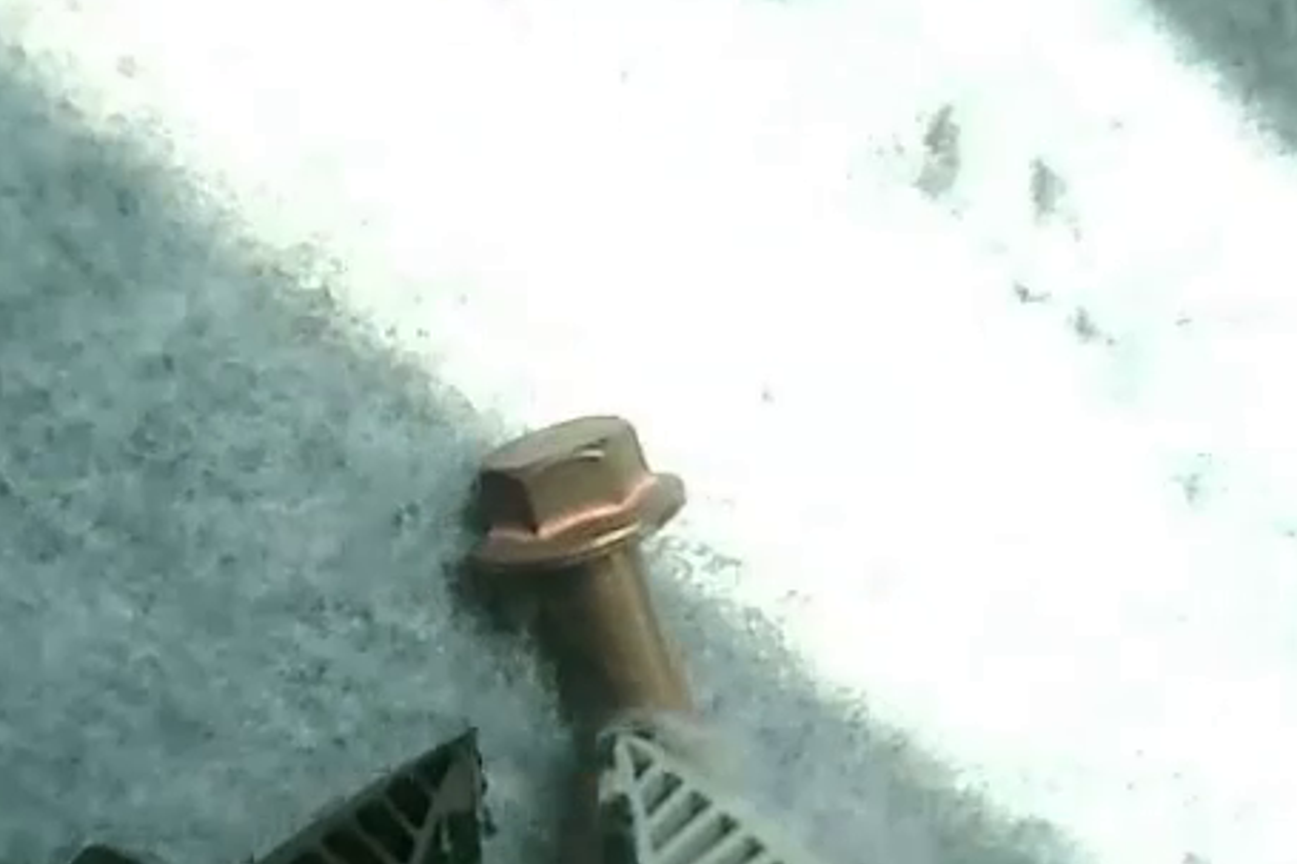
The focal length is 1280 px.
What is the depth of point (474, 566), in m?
0.128
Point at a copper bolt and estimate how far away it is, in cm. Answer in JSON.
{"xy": [568, 497], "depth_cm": 12.0}
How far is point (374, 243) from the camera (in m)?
0.123
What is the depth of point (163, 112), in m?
0.117
